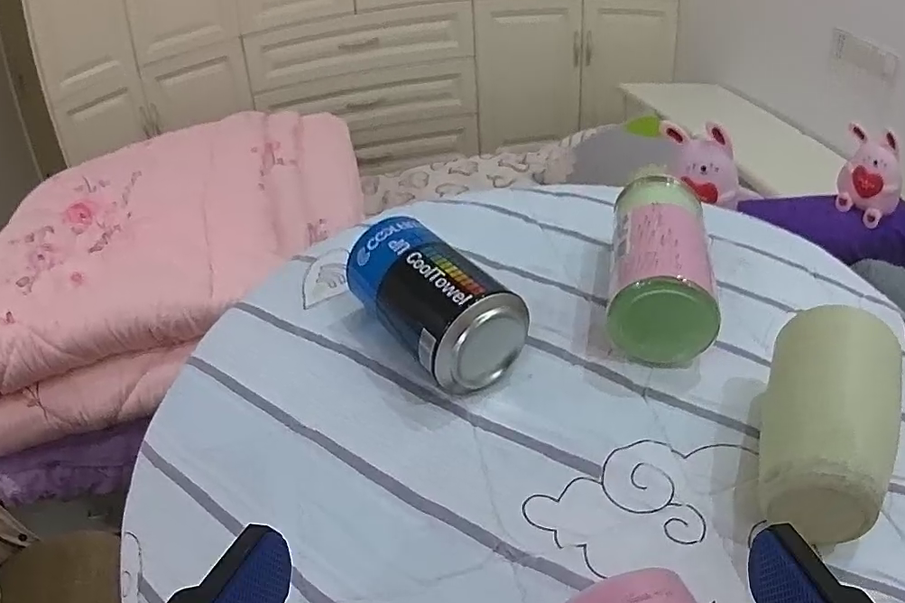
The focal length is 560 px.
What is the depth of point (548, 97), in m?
1.908
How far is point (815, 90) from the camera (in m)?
1.243
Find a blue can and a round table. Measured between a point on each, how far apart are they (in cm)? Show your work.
Blue can: at (438, 317), depth ≈ 28.5 cm
Round table: at (383, 496), depth ≈ 26.7 cm
Offset across the image ≈ 9.4 cm
Depth offset = 28.5 - 26.7 = 1.8 cm
Total distance = sqrt(offset across the image^2 + depth offset^2) = sqrt(9.4^2 + 1.8^2) = 9.6 cm
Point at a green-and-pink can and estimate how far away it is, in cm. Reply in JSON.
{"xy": [660, 284], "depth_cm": 29.5}
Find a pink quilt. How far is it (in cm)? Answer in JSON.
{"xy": [123, 291], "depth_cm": 67.5}
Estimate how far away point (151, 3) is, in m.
1.239
